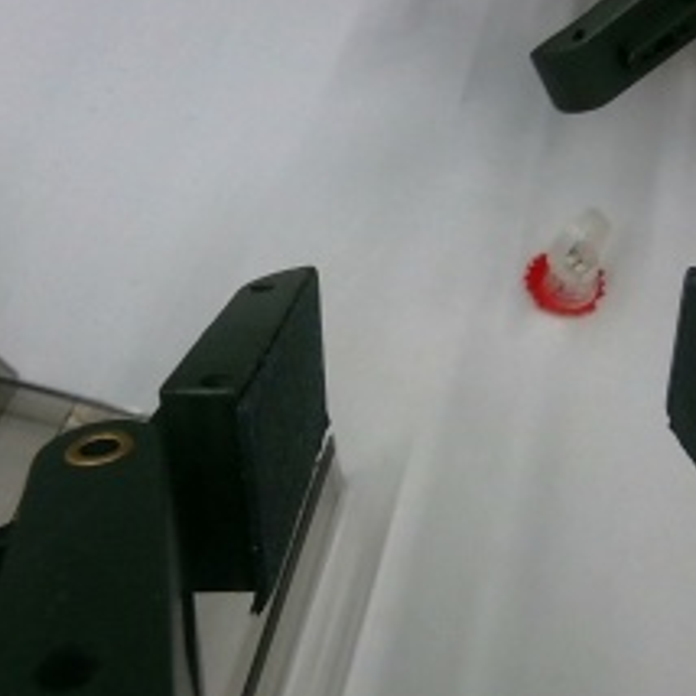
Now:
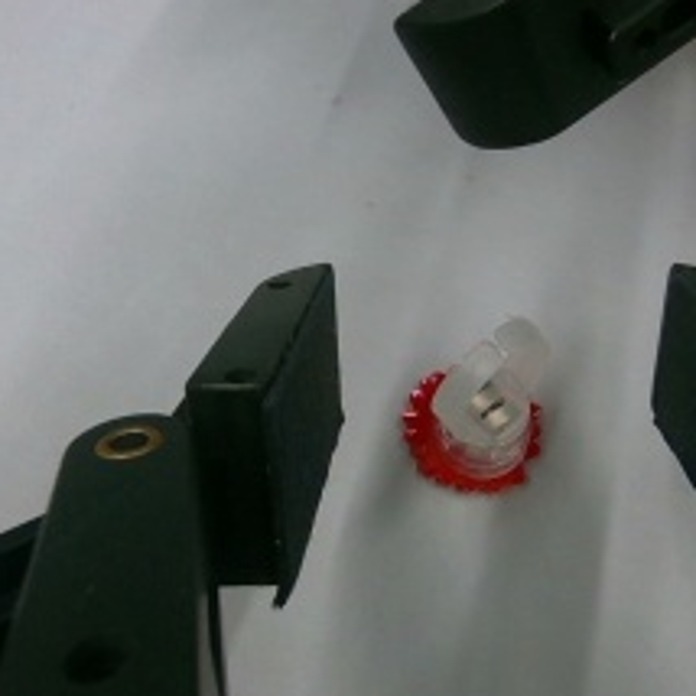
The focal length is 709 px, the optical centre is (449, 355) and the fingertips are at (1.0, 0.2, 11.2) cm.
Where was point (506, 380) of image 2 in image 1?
[584, 248]
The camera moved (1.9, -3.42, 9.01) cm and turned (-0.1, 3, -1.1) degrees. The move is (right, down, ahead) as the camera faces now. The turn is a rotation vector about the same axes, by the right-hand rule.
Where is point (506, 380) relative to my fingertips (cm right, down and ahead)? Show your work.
Match in image 1: (584, 248)
Lens distortion: small
With the camera's turn undone = (584, 248) rotated by (0.1, -3, 1.1) degrees = (548, 250)
Parallax in y = 250 - 380 = -130 px
Pixels from centre = 250 - 355 = -105 px
Depth = (focal length · move down - pixels from centre · move ahead) / parallax = (709 · (-3.42) - (-105) · 9.01) / (-130) = (-2424.78 - (-946.05)) / (-130) = -1478.73 / (-130) = 11.4 cm
Right of the camera = (x - centre x) · depth / focal length = (506 - 449) · 11.4 / 709 = 0.9 cm
Down from the camera = (y - centre y) · depth / focal length = (380 - 355) · 11.4 / 709 = 0.4 cm
From the fingertips = (right, down, depth) - fingertips = (0.9, 0.4, 11.4) - (1.0, 0.2, 11.2) = (-0.1, 0.2, 0.2) cm
Between the fingers? yes
